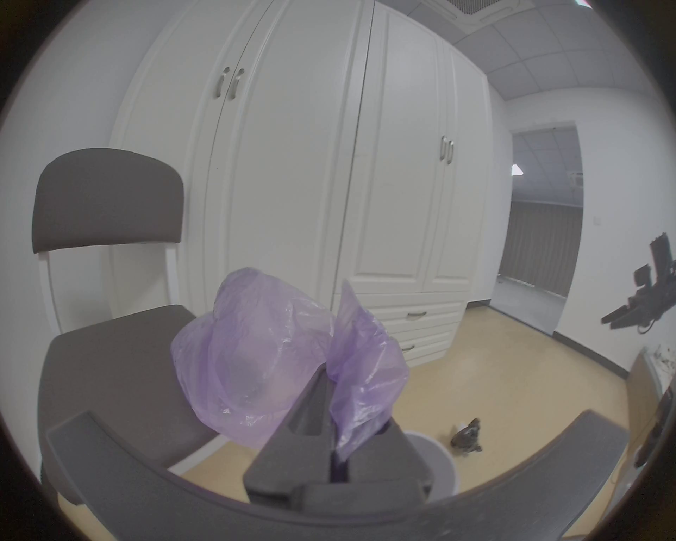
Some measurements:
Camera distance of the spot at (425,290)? The camera is 29.0 in from the spot at (425,290).
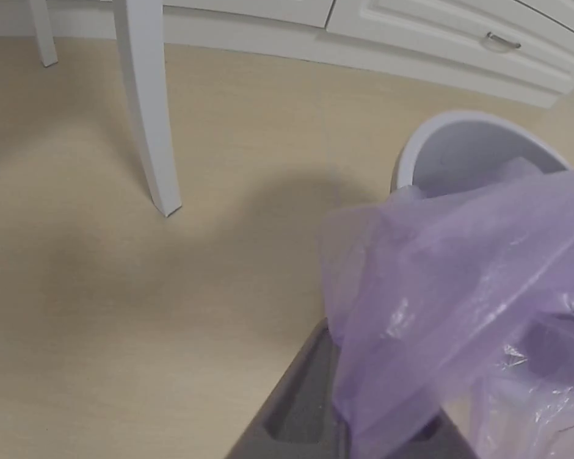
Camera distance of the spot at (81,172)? The camera is 14.9 in from the spot at (81,172).
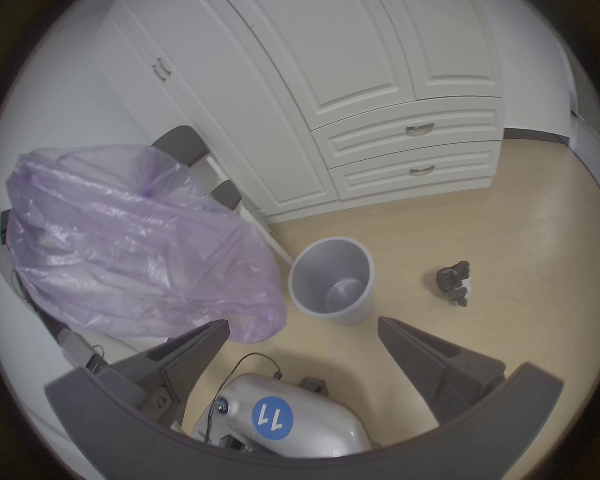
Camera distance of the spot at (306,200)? The camera is 33.4 in from the spot at (306,200).
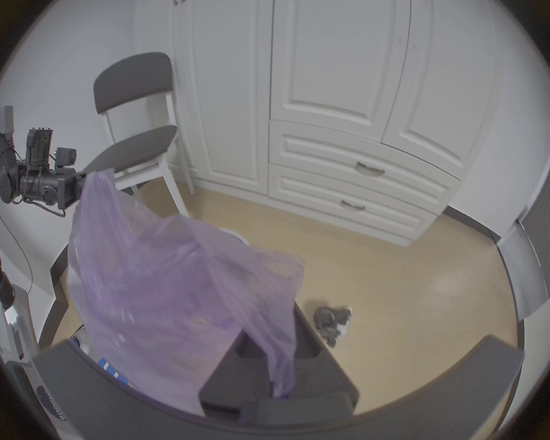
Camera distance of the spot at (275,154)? The camera is 23.5 in from the spot at (275,154).
